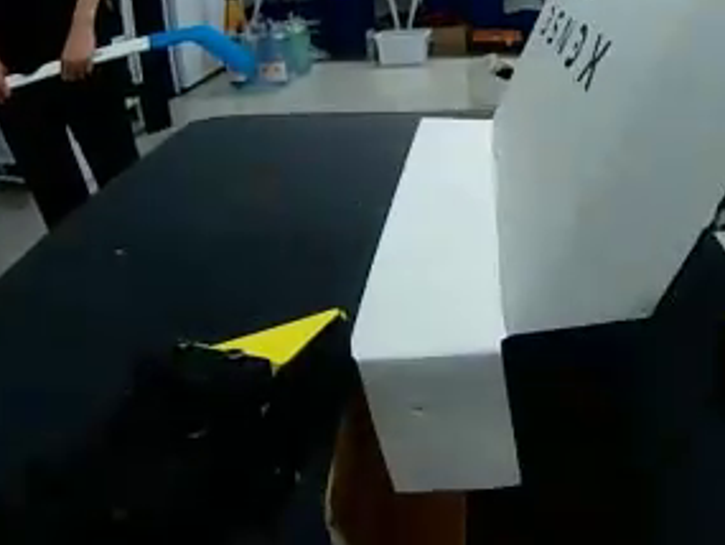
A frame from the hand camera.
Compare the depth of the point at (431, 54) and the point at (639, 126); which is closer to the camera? point at (639, 126)
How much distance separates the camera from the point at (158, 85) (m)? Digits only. 3.289
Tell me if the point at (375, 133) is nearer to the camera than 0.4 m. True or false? False
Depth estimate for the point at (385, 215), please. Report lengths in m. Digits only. 0.501
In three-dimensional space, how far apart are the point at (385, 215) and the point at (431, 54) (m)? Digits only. 3.857
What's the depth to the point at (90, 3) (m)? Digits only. 0.975
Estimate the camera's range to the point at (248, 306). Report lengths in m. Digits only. 0.413
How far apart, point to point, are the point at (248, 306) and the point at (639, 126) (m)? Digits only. 0.356
